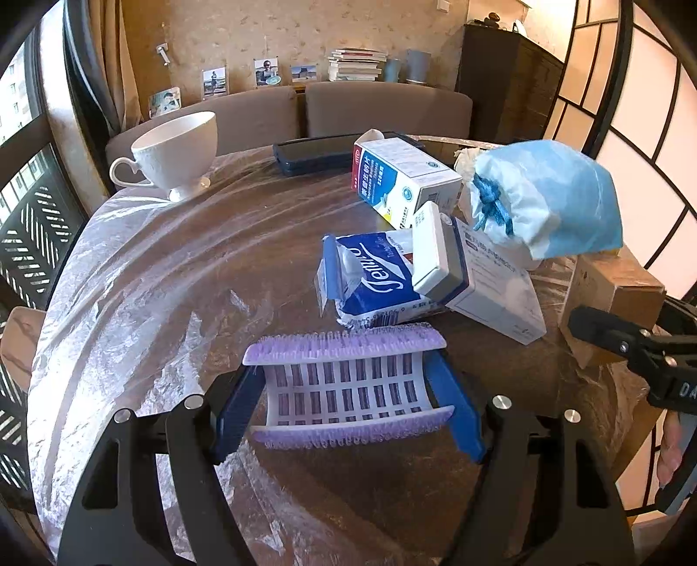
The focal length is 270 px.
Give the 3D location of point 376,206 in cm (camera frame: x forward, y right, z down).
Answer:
(19.8, 2.3, -6.0)

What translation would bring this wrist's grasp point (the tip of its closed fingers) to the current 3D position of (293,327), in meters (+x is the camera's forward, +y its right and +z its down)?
(0.004, -0.026, -0.013)

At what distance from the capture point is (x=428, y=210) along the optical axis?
12.0 cm

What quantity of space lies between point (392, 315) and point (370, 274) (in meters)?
0.022

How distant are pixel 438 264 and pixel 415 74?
155.5 centimetres

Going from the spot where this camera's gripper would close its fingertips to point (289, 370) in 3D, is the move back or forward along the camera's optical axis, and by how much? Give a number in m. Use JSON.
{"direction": "back", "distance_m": 0.028}

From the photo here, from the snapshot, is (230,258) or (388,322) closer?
(388,322)

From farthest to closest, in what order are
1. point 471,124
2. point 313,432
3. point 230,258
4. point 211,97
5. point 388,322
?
point 471,124
point 211,97
point 230,258
point 388,322
point 313,432

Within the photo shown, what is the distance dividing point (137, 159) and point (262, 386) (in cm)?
21.5

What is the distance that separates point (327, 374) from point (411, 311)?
4.9 cm

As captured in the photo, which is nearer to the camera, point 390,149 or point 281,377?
point 281,377

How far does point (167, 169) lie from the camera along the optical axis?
172 mm

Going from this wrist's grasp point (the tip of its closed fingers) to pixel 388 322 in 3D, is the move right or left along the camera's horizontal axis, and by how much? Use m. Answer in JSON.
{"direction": "right", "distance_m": 0.020}

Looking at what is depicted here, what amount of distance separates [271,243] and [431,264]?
0.110 m

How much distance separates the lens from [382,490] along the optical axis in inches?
3.43

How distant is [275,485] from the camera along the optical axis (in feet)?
0.283

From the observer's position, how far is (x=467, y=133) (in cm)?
121.6

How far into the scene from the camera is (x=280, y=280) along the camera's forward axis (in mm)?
154

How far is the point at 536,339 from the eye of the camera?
133 millimetres

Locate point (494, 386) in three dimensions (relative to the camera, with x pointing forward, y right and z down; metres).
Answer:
(0.117, 0.078, 0.053)

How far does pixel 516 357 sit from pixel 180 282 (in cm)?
21.1

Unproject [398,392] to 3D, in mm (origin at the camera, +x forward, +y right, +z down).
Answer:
(100, 21, 43)

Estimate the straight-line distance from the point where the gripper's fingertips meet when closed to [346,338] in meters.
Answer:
0.025

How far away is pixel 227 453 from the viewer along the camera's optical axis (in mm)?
63

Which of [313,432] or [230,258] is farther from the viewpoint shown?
[230,258]

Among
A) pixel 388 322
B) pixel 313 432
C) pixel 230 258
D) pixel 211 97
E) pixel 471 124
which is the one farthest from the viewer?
pixel 471 124

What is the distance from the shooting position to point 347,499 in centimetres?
8.4
